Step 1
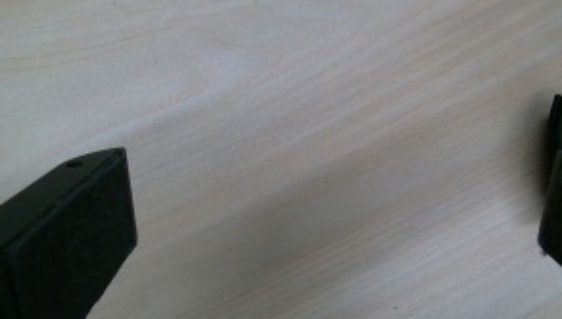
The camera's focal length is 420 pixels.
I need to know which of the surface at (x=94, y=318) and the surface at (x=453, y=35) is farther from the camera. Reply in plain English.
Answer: Measured from the camera, the farther of the surface at (x=94, y=318) and the surface at (x=453, y=35) is the surface at (x=453, y=35).
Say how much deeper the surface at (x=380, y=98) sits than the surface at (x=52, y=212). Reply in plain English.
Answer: With the surface at (x=52, y=212) set to zero depth, the surface at (x=380, y=98) sits at 8.8 centimetres.
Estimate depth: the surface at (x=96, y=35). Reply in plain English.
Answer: The depth of the surface at (x=96, y=35) is 15.6 centimetres.
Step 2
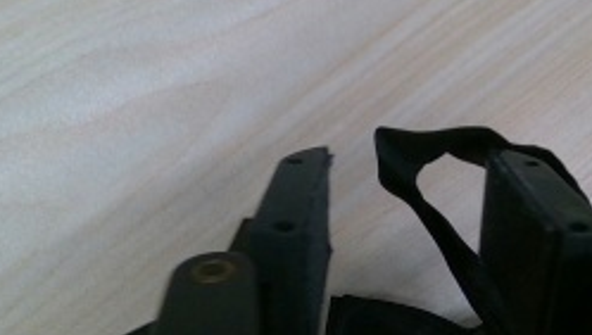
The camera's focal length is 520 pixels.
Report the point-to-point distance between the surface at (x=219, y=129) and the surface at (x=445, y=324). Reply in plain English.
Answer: Straight-line distance, the surface at (x=219, y=129) to the surface at (x=445, y=324): 8.4 centimetres.
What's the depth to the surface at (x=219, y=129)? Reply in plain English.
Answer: The depth of the surface at (x=219, y=129) is 15.4 centimetres.
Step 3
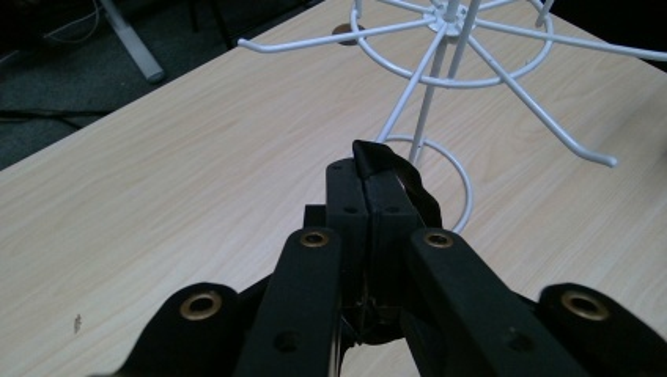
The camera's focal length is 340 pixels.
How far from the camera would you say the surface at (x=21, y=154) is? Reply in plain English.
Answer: The surface at (x=21, y=154) is at a depth of 118.4 centimetres.
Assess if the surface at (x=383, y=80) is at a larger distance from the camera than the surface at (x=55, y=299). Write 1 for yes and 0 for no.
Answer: 1
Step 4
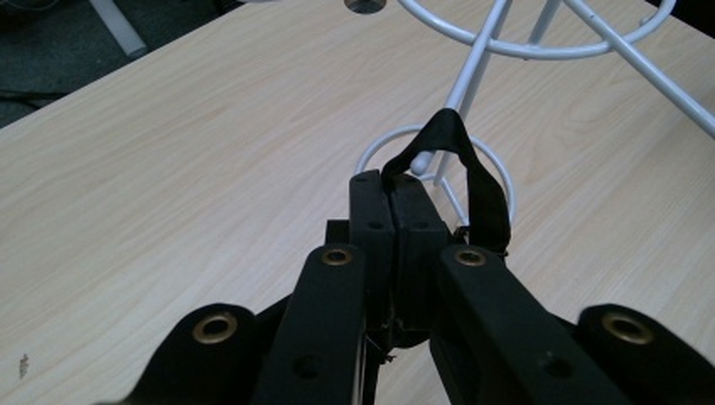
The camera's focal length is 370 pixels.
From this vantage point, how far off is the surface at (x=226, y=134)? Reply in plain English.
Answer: The depth of the surface at (x=226, y=134) is 34.3 centimetres.
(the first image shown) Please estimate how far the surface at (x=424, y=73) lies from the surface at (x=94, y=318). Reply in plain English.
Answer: The 3D distance between the surface at (x=424, y=73) and the surface at (x=94, y=318) comes to 14.6 centimetres.
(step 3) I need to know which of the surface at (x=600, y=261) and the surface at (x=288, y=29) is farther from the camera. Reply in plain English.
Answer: Of the surface at (x=600, y=261) and the surface at (x=288, y=29), the more remote from the camera is the surface at (x=288, y=29).
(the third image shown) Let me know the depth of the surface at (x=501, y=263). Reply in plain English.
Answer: The distance from the camera to the surface at (x=501, y=263) is 32.2 centimetres.
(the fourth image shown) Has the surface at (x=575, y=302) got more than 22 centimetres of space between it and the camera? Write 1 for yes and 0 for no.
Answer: 1
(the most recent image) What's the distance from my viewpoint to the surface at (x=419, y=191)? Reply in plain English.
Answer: The surface at (x=419, y=191) appears at a camera distance of 10.7 centimetres.
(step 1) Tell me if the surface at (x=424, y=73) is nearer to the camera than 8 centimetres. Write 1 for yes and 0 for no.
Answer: 0
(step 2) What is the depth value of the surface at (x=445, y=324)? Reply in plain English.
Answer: Looking through the camera, the surface at (x=445, y=324) is about 13.7 centimetres away.
